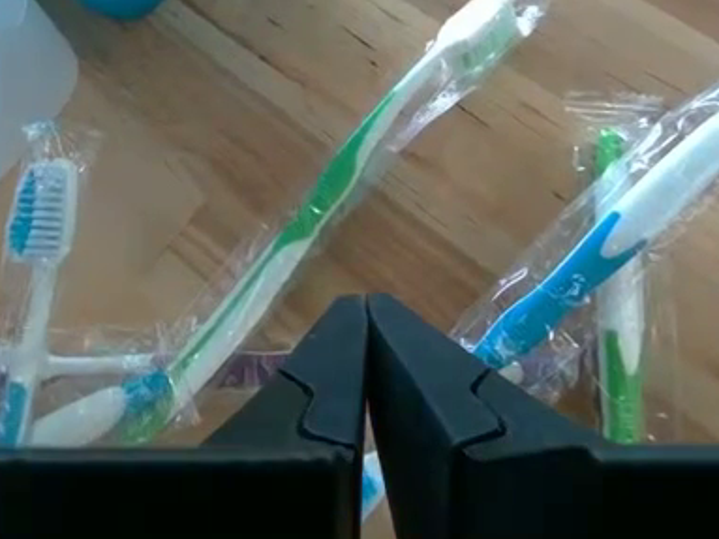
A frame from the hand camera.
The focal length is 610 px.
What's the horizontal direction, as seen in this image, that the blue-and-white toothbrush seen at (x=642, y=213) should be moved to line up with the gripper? Left.
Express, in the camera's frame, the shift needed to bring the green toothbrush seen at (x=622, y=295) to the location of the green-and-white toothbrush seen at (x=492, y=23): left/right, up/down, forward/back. Left: 31 mm, up: 84 mm and forward: 20 mm.
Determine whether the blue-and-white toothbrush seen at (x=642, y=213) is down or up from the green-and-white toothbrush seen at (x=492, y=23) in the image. Down.
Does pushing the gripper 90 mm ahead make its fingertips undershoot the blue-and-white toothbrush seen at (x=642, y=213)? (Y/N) N.
